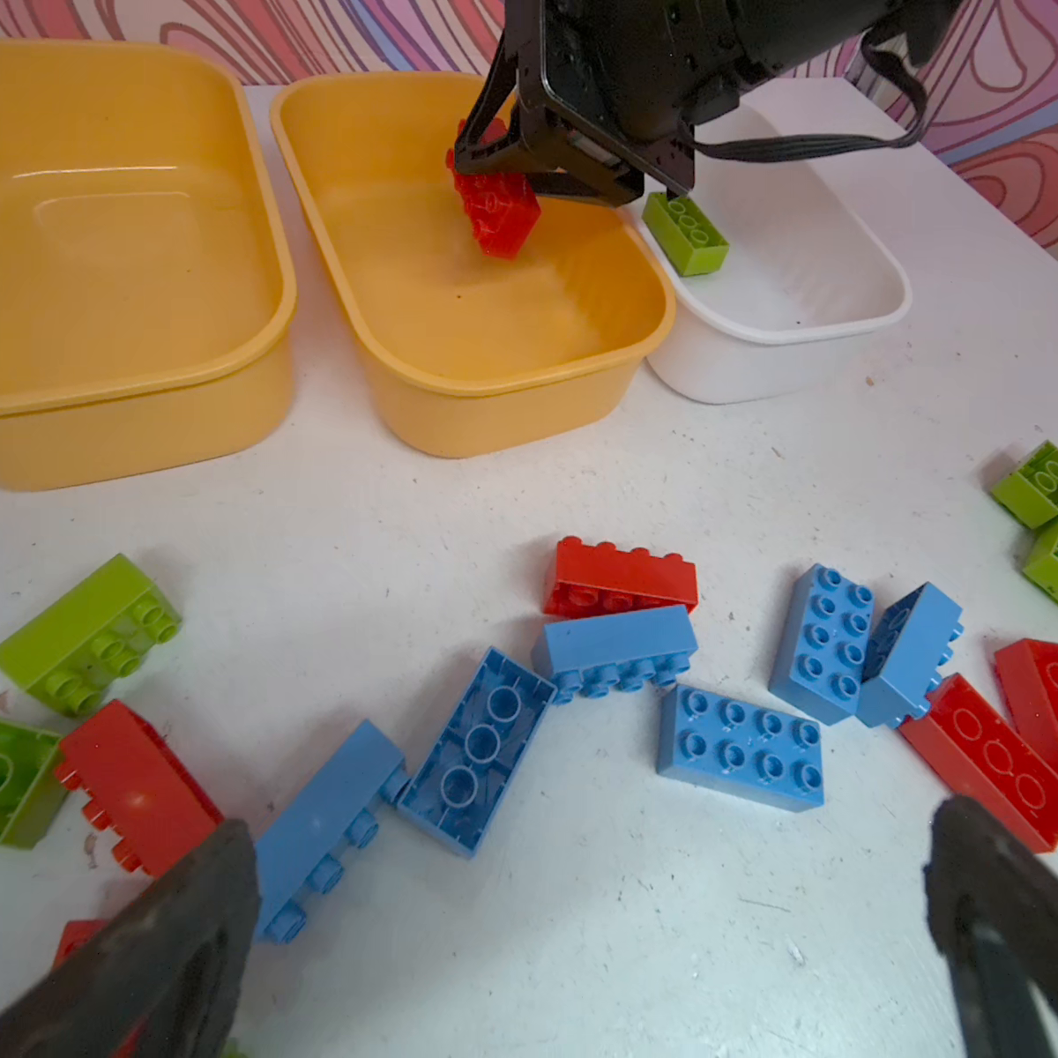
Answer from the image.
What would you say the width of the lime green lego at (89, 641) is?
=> around 0.033 m
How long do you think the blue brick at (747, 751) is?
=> around 0.065 m
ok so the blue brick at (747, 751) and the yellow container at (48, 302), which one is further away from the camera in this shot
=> the yellow container
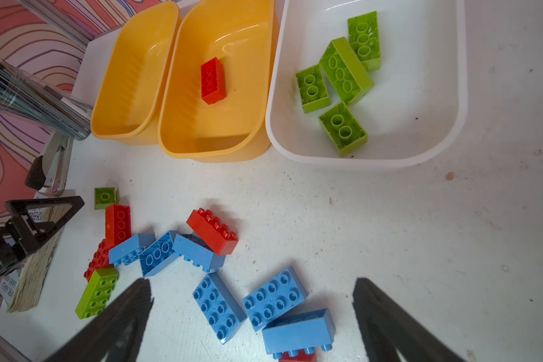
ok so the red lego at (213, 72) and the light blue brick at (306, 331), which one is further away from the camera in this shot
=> the red lego
